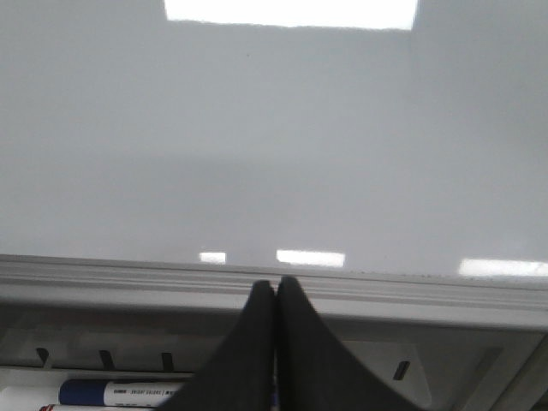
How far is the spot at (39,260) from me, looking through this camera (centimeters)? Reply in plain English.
Its depth is about 17.3cm.
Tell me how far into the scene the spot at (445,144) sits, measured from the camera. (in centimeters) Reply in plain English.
Around 18.7cm.
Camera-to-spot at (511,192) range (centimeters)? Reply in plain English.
18.7cm, roughly.
